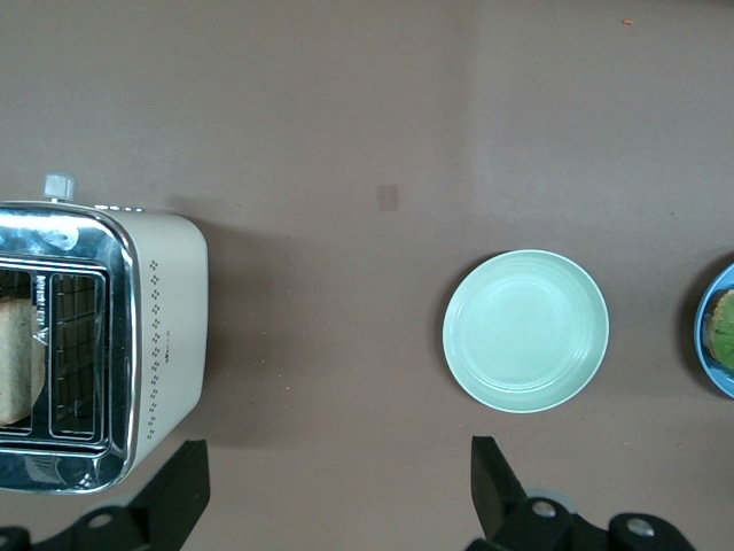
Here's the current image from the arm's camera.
Operator: Determine which is closer to the fingertips between the mint-green plate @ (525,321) and the toaster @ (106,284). Return JSON.
Robot: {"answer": "toaster"}
